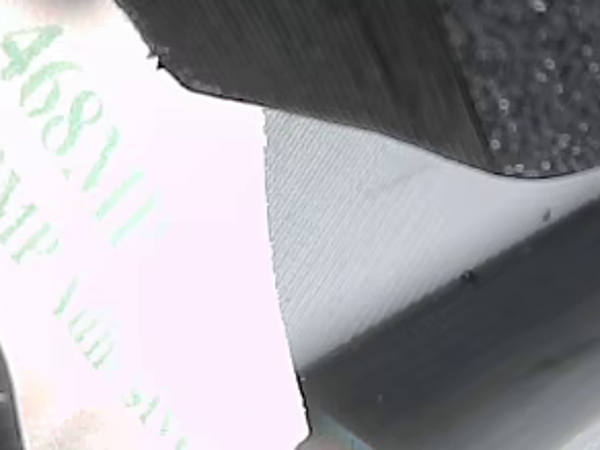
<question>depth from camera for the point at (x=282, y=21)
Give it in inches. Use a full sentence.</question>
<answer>The point at (x=282, y=21) appears at a camera distance of 3 in.</answer>
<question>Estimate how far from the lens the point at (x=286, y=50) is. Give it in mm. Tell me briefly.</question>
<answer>The point at (x=286, y=50) is at a depth of 74 mm.</answer>
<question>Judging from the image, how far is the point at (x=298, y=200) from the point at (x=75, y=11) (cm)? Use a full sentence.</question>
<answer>The actual distance between the point at (x=298, y=200) and the point at (x=75, y=11) is close to 3 cm.</answer>
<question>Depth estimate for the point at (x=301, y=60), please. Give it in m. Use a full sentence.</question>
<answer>In this image, the depth of the point at (x=301, y=60) is roughly 0.07 m.</answer>
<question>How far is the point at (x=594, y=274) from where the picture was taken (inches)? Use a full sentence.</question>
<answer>Relative to the camera, the point at (x=594, y=274) sits at a depth of 6 in.</answer>
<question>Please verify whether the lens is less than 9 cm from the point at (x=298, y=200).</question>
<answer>No.</answer>
